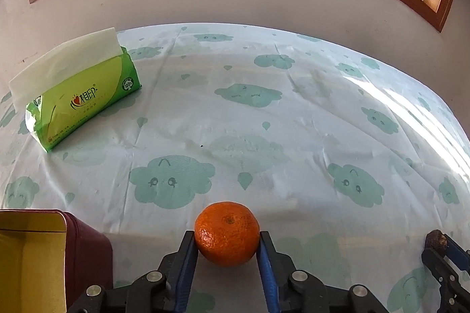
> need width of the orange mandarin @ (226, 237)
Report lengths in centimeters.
Approximately 3.4 centimeters.
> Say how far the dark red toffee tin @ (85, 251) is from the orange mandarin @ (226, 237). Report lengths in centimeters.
Approximately 8.0 centimeters.
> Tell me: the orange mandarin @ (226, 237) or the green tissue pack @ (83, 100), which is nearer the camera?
The orange mandarin.
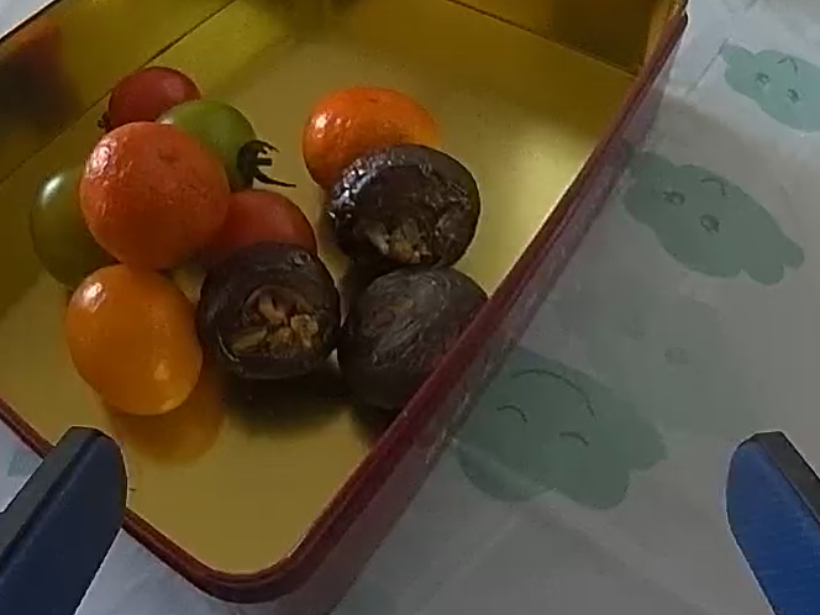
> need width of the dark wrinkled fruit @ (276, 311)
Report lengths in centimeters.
Approximately 3.5 centimeters.
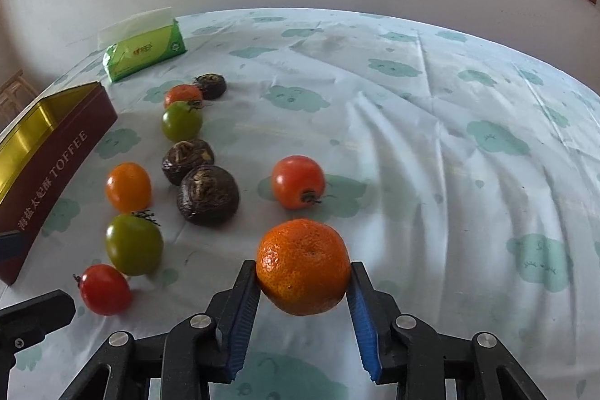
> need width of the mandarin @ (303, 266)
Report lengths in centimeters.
Approximately 3.7 centimeters.
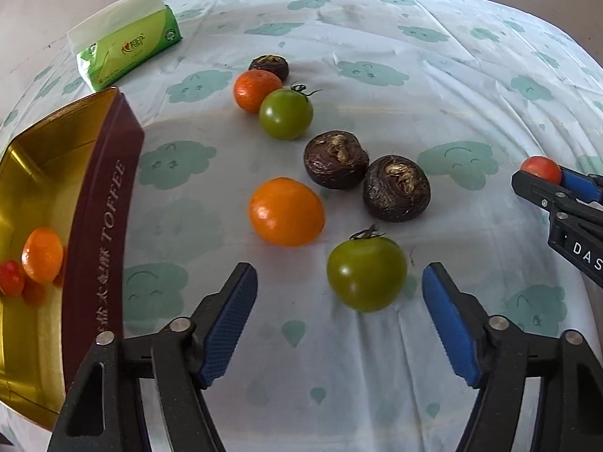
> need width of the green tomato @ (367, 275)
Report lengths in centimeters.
Approximately 3.6 centimeters.
